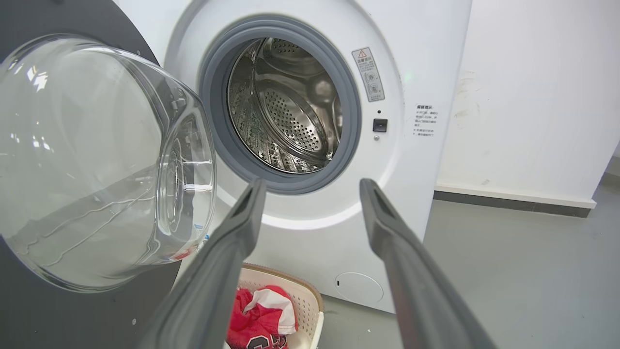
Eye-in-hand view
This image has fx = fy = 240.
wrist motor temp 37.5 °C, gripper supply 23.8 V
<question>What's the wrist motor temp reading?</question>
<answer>The wrist motor is at 37.5 °C.</answer>
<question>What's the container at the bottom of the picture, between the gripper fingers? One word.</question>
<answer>Basket</answer>
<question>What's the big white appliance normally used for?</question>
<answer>Washing clothes</answer>
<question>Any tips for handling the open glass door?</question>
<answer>Swing it gently, don't force the hinge</answer>
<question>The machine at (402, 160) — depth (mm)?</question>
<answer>Roughly 387mm.</answer>
